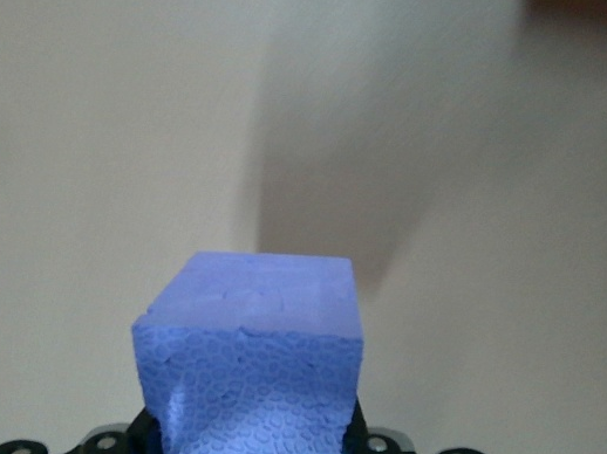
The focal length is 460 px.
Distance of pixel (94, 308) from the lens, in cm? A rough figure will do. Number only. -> 24
